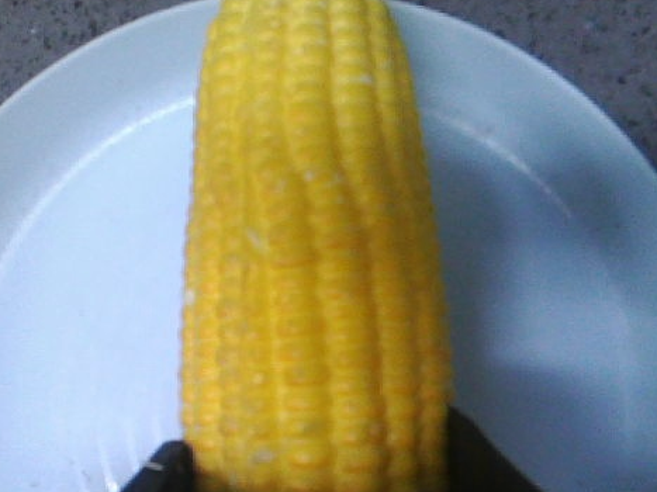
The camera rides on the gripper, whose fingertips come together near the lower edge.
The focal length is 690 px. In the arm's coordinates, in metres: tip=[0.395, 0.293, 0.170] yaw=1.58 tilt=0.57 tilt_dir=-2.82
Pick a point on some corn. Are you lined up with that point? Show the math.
Corn: at (317, 369)
Going straight down, the gripper lands at: (328, 490)
Offset right in the picture: about 0.002 m
Offset up in the picture: about 0.019 m
Picture right, in the arm's axes = (cos(yaw), sin(yaw)) = (cos(1.58), sin(1.58)) = (-0.009, 1.000)
Picture up, in the arm's axes = (-sin(yaw), cos(yaw)) = (-1.000, -0.009)
Move = offset right * picture right + offset up * picture up = 0.002 * (-0.009, 1.000) + 0.019 * (-1.000, -0.009) = (-0.019, 0.002) m
Target = tip + move = (0.395, 0.293) + (-0.019, 0.002) = (0.376, 0.295) m
Distance to move = sqrt((-0.019)^2 + 0.002^2) = 0.019 m
Lined up (within 0.02 m)? 0.019 < 0.02, so yes
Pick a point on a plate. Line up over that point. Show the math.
Plate: at (23, 369)
Going straight down, the gripper lands at: (328, 490)
Offset right in the picture: about -0.082 m
Offset up in the picture: about 0.027 m
Picture right, in the arm's axes = (cos(yaw), sin(yaw)) = (cos(1.58), sin(1.58)) = (-0.009, 1.000)
Picture up, in the arm's axes = (-sin(yaw), cos(yaw)) = (-1.000, -0.009)
Move = offset right * picture right + offset up * picture up = -0.082 * (-0.009, 1.000) + 0.027 * (-1.000, -0.009) = (-0.026, -0.082) m
Target = tip + move = (0.395, 0.293) + (-0.026, -0.082) = (0.369, 0.211) m
Distance to move = sqrt((-0.026)^2 + (-0.082)^2) = 0.086 m
Lined up to begin with (within 0.02 m)? 0.086 >= 0.02, so no
